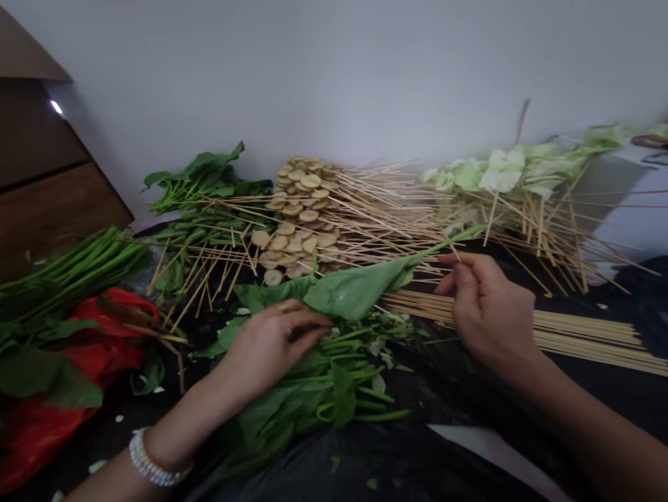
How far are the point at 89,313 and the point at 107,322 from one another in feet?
0.129

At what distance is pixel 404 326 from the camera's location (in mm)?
381

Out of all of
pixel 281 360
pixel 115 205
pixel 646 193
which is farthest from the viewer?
pixel 115 205

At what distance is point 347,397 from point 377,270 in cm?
15.3

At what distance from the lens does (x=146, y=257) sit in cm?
45.8

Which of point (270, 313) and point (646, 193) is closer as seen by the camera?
point (270, 313)

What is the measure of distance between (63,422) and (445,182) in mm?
618

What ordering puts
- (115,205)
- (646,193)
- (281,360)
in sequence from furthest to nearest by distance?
(115,205) → (646,193) → (281,360)

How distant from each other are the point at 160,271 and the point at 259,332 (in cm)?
26.4

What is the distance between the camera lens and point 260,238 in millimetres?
423

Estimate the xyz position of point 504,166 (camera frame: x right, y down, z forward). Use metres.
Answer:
(0.282, -0.186, 0.457)

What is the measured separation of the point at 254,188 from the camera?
56.5cm

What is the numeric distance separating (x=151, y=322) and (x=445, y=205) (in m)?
0.581

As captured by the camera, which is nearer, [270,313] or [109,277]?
[270,313]

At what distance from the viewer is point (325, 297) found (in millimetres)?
265

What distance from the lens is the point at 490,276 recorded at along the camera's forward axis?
24.0 cm

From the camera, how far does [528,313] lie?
0.762ft

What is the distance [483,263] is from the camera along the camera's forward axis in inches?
9.63

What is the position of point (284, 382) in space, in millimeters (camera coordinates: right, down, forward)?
(-49, 165, 279)

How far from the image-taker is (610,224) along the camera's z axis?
417mm

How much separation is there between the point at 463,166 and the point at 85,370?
63.5 cm

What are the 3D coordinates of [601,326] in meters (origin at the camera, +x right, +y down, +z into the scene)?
(0.341, 0.124, 0.385)
